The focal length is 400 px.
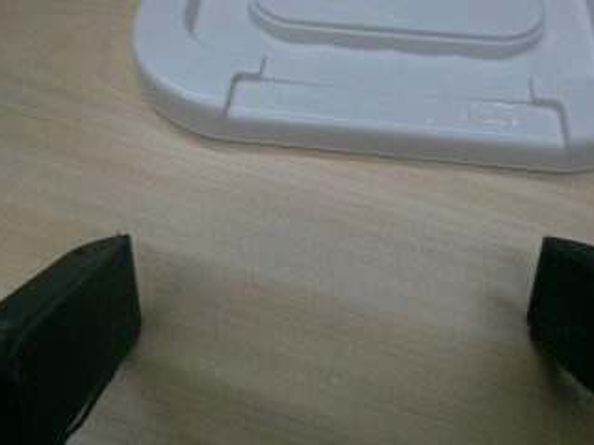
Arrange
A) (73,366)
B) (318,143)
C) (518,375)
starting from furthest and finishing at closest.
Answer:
(318,143) → (518,375) → (73,366)

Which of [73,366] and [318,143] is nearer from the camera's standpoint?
[73,366]

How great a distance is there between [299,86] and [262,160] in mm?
24

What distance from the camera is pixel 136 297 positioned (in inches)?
3.16

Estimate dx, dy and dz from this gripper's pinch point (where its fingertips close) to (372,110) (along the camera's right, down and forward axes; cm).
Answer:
(1.3, -3.8, 0.1)

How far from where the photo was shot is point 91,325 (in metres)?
0.065

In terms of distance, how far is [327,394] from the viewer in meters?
0.089

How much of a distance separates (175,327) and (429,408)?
0.061 metres

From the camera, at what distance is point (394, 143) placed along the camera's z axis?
4.52 inches

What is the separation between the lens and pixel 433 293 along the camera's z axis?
0.100 m

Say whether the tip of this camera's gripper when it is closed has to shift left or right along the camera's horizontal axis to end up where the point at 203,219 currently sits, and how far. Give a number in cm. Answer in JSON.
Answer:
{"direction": "left", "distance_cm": 3.4}

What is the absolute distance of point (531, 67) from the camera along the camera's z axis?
0.128m

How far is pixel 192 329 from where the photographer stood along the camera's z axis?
0.096 metres

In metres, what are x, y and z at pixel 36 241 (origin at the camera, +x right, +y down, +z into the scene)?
(-0.070, 0.005, 0.107)

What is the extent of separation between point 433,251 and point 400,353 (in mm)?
28

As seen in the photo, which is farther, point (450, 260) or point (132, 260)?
point (450, 260)

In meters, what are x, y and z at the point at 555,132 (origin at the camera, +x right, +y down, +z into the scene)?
(0.071, -0.025, 0.110)

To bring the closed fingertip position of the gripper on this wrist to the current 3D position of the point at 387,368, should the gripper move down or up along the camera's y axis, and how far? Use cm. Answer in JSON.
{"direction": "down", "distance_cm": 2.7}

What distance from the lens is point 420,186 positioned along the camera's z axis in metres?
0.114

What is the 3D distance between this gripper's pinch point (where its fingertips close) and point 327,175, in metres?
0.020

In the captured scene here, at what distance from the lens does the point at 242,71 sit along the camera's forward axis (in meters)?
0.119

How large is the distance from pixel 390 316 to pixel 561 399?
0.133ft

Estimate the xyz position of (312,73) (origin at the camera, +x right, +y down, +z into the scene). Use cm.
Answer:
(0.5, -4.5, 12.2)

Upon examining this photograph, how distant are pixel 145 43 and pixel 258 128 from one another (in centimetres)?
4.6

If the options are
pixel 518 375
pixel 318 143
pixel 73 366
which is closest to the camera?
pixel 73 366

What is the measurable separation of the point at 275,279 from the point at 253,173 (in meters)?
0.033
